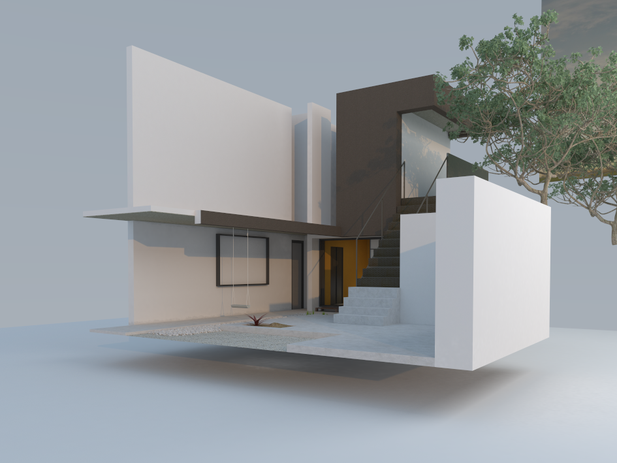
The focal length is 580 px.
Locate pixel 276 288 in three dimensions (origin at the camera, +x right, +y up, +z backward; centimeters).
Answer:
(-89, -160, -1605)

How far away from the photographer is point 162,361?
1151 cm

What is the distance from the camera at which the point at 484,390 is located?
341 inches

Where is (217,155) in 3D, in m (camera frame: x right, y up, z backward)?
(-2.23, 1.85, -14.34)

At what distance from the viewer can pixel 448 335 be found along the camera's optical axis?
23.1ft

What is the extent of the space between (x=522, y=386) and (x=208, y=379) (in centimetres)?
517

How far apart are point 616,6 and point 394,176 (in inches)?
575

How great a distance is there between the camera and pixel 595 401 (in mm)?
7944

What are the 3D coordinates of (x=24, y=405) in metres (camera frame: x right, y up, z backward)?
(-3.87, -2.37, -7.73)

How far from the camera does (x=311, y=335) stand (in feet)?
33.3

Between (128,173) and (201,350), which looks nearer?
(128,173)

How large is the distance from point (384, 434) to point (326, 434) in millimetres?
651

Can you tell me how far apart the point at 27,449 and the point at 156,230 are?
7.22m

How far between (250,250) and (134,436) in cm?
909

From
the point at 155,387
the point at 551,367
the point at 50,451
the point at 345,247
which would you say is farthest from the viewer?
the point at 345,247

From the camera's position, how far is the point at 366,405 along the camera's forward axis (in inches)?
303

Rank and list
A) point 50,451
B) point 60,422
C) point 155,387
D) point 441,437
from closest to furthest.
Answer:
point 50,451 < point 441,437 < point 60,422 < point 155,387

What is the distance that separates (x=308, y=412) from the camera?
734 centimetres

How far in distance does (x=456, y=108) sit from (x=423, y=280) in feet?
15.0

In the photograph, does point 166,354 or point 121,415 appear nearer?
point 121,415

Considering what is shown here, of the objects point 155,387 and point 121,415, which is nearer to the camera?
point 121,415

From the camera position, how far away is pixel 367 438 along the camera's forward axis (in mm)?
6174

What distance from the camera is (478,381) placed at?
943 centimetres
